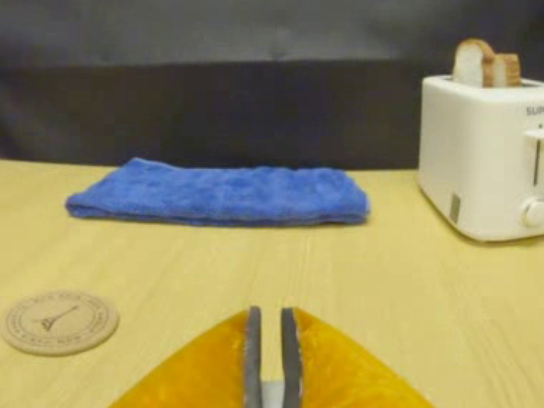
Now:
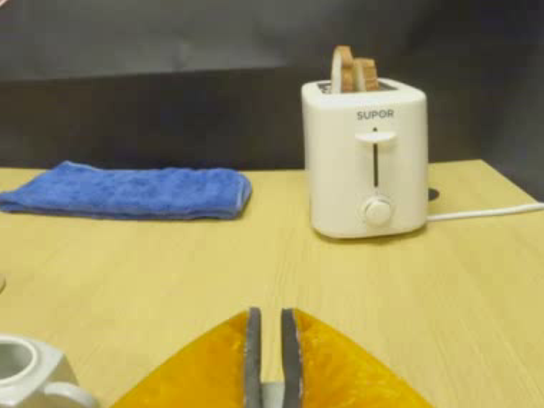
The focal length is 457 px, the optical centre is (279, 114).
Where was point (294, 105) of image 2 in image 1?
[410, 100]
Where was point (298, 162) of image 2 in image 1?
[411, 161]
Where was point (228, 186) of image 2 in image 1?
[345, 188]
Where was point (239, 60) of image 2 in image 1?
[348, 51]
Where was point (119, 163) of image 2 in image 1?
[201, 161]
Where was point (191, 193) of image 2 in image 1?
[308, 196]
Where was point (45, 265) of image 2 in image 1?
[159, 286]
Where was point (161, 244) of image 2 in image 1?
[293, 255]
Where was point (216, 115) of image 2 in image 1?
[318, 109]
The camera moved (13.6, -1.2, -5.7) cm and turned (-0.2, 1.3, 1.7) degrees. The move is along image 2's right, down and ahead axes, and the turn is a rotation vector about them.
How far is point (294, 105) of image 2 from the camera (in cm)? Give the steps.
Same point in image 1: (410, 100)
Lens distortion: small
With the camera's turn undone = (410, 100) rotated by (0.2, -1.3, -1.7) degrees = (398, 95)
Disparity in x = 398 − 294 = 104 px
Pixels from centre = 398 − 279 = 119 px
Depth = (focal length × move right − pixels from centre × move ahead) ÷ disparity = (457 × 13.6 − 119 × (-5.7)) ÷ 104 = (6215.2 − (-678.3)) ÷ 104 = 6893.5 ÷ 104 = 66.3 cm
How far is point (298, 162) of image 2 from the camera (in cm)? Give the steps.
Same point in image 1: (411, 161)
Lens distortion: too large to triangulate
Depth ≈ 69.0 cm
